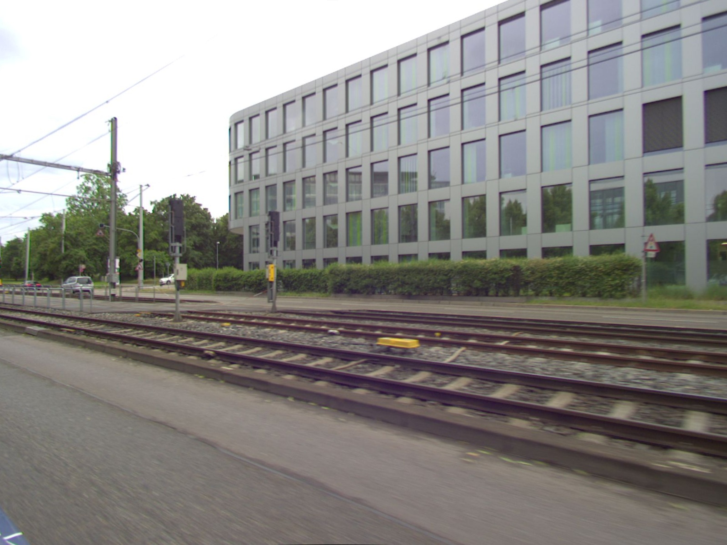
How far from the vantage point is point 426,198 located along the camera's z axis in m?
31.9

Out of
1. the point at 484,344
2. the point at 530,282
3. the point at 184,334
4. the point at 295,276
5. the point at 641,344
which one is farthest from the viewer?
the point at 295,276

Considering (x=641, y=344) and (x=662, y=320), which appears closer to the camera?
(x=641, y=344)

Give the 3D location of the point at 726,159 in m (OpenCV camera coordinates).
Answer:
(16.90, -5.11, 22.24)

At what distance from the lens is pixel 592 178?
25.6 m

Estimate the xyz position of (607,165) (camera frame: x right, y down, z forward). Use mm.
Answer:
(13045, -5570, 25201)

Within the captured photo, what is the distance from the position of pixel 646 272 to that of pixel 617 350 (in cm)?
1363

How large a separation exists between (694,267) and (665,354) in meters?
18.3

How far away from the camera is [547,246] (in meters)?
27.0

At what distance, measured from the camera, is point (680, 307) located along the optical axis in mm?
17458

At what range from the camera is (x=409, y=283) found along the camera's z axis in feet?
81.8

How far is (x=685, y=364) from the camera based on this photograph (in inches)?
266

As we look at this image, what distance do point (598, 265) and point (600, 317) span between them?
583 cm

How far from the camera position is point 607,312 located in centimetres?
1743

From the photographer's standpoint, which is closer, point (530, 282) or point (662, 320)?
point (662, 320)

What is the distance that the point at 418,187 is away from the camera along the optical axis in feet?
106

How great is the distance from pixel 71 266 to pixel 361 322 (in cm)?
6651

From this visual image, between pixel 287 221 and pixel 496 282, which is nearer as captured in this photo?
pixel 496 282

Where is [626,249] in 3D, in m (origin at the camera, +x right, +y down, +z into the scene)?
(13.71, -1.17, 24.59)

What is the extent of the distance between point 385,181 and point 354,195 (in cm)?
416

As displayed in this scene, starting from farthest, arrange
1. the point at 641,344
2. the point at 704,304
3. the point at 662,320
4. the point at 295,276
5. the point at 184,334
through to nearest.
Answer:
the point at 295,276 > the point at 704,304 > the point at 662,320 > the point at 184,334 > the point at 641,344

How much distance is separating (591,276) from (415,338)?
46.3 ft

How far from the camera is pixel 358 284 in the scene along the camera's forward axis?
2696cm
